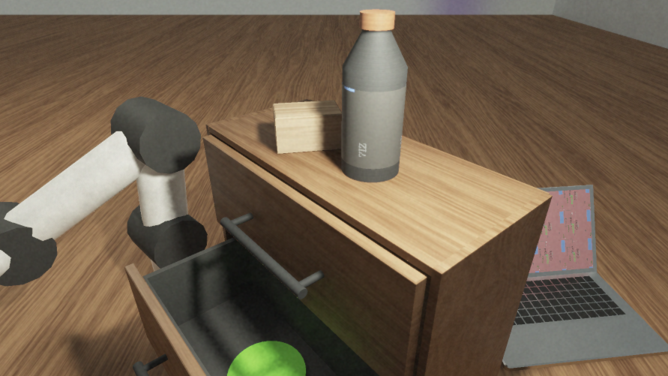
In this picture, how far from the camera is the bottle seen at x=373, y=101, in centimeters? Reply in plain English.

The depth is 36.2 cm.

In this picture, how far from the camera is the block seen at x=307, y=126, in centimeters? Reply in plain English.

The depth is 44.9 cm.

In this picture, how far from the camera is the point at x=188, y=215, in centimeters? Reply in plain English.

The depth is 78.5 cm.

In this picture, how far from the camera is the point at x=287, y=76, in centimeters? Reply in plain English.

The depth is 241.8 cm.

In this picture, how far from the camera is the point at x=501, y=117, in centimeters? Reply in plain English.

The depth is 181.4 cm.

